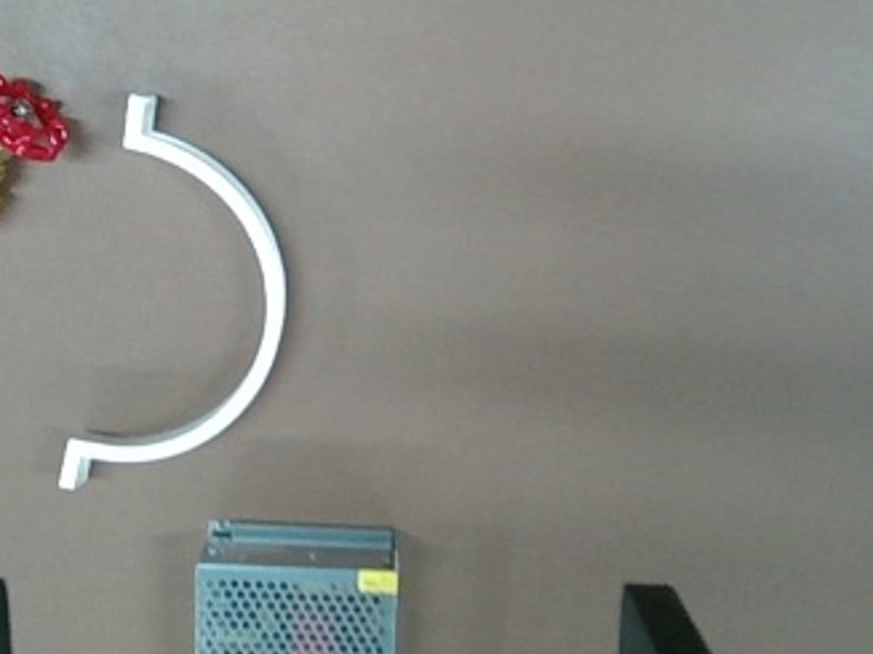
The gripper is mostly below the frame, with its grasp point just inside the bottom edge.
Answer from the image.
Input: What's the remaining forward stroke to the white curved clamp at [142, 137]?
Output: 33.0 cm
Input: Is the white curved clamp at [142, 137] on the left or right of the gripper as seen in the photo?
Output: left
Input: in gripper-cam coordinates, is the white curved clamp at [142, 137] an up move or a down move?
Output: up
